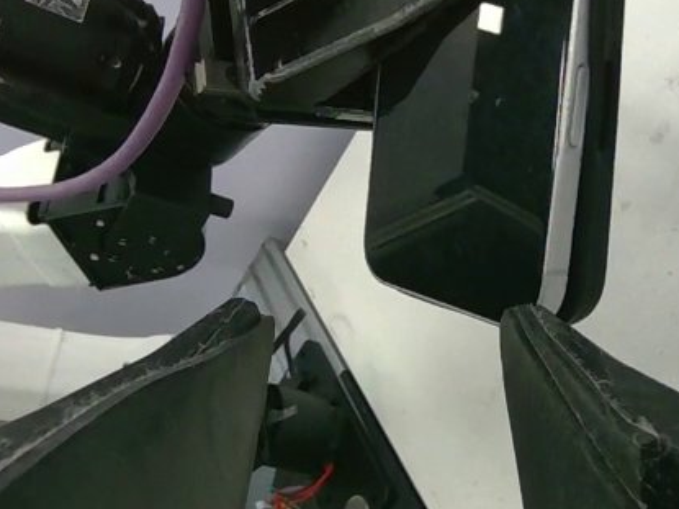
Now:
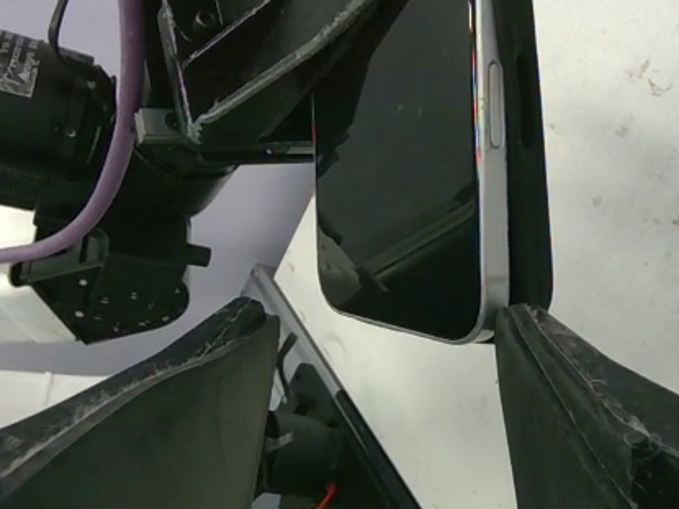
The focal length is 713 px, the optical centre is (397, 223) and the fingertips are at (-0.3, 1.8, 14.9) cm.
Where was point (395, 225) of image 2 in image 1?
[453, 206]
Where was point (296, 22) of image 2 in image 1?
out of view
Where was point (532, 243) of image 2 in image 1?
[598, 246]
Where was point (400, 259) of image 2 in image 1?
[456, 239]
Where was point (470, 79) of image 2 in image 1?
[557, 78]
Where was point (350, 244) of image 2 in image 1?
[401, 218]
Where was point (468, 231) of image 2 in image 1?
[535, 223]
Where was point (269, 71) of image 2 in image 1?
[343, 40]
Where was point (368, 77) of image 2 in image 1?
[436, 58]
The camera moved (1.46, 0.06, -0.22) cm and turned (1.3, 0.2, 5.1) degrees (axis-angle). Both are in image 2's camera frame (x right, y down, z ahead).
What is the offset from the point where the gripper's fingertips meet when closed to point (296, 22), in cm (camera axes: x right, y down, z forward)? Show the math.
In image 1: out of view, so can't triangulate
Depth: about 18.8 cm
Right of the camera = (x - centre x) * depth / focal length = (296 - 397) * 18.8 / 713 = -2.7 cm
Down from the camera = (y - centre y) * depth / focal length = (22 - 223) * 18.8 / 713 = -5.3 cm
From the fingertips = (right, down, depth) - fingertips = (-2.7, -5.3, 18.8) - (-0.3, 1.8, 14.9) = (-2.4, -7.1, 3.9) cm
Between the fingers? no
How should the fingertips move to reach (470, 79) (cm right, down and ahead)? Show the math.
In image 1: (557, 78)
Lens distortion: small
With the camera's turn undone = (557, 78) rotated by (-1.3, -0.2, -5.1) degrees = (541, 81)
Disparity in x = 541 - 470 = 71 px
Pixels from centre = 541 - 397 = 144 px
Depth = (focal length * move right - pixels from centre * move ahead) / disparity = (713 * 1.46 - 144 * (-0.22)) / 71 = (1040.98 - (-31.68)) / 71 = 1072.66 / 71 = 15.1 cm
Right of the camera = (x - centre x) * depth / focal length = (470 - 397) * 15.1 / 713 = 1.5 cm
Down from the camera = (y - centre y) * depth / focal length = (79 - 223) * 15.1 / 713 = -3.0 cm
From the fingertips = (right, down, depth) - fingertips = (1.5, -3.0, 15.1) - (-0.3, 1.8, 14.9) = (1.8, -4.8, 0.2) cm
Between the fingers? no
